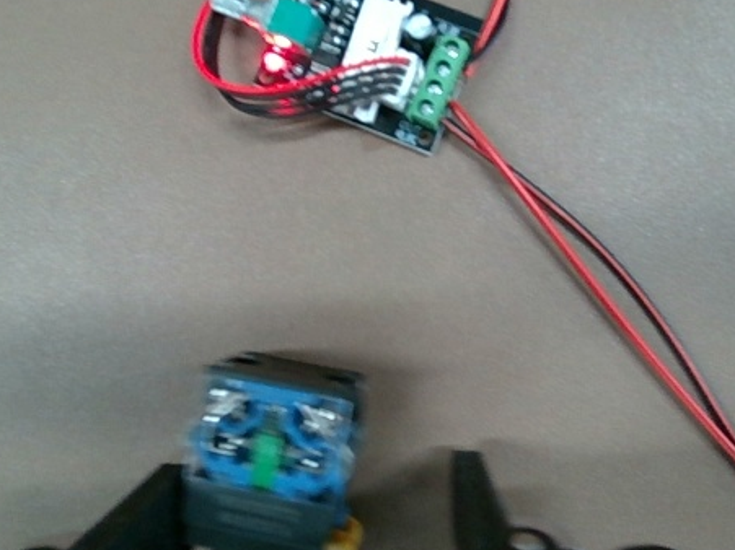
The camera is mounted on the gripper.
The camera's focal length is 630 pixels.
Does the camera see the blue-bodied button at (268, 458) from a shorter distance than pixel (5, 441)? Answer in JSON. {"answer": true}
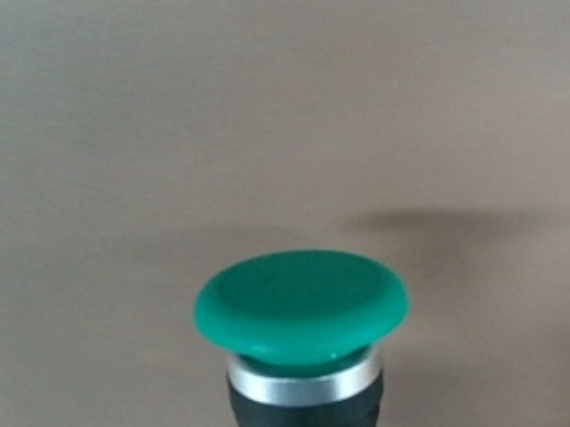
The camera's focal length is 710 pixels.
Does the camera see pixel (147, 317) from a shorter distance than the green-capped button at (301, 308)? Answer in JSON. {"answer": false}
